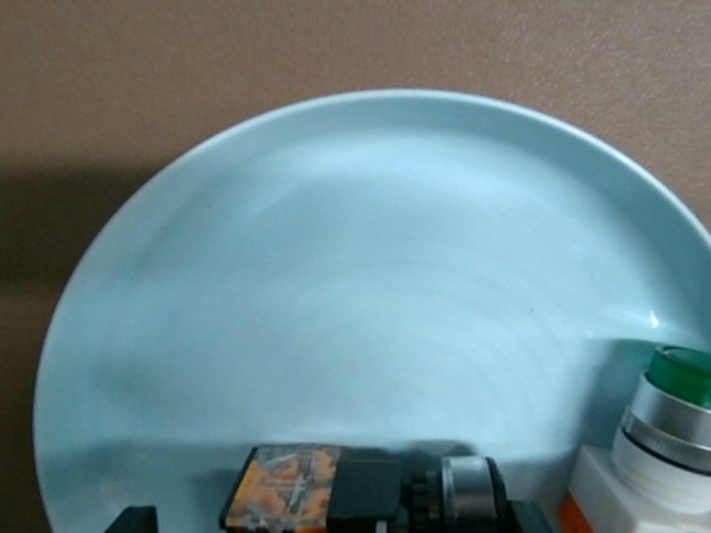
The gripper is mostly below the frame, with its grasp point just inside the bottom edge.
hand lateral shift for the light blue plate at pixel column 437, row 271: 2.7 centimetres right
